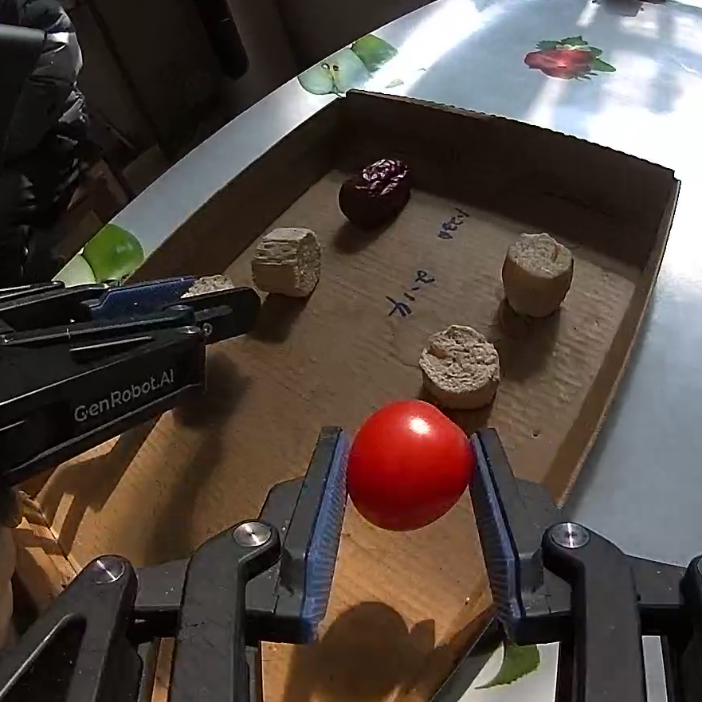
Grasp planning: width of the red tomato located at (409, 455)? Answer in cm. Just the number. 3.0
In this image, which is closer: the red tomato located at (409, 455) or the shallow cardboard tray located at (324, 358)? red tomato
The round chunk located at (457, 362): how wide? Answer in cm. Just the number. 2.7
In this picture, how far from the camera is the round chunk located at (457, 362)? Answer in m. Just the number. 0.169
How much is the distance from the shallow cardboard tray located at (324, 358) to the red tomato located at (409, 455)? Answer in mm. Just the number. 106
